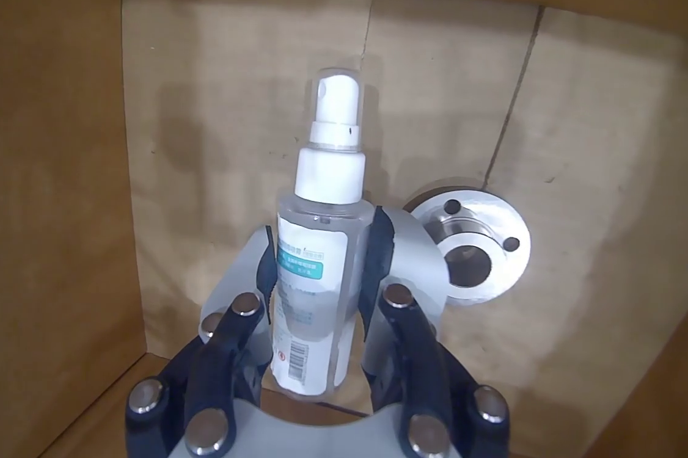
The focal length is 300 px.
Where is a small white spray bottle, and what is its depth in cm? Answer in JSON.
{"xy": [325, 220], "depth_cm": 9.9}
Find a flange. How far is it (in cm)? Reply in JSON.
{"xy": [483, 238], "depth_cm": 11.6}
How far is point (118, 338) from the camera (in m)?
0.17
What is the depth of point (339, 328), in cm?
11.3
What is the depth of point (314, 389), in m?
0.12
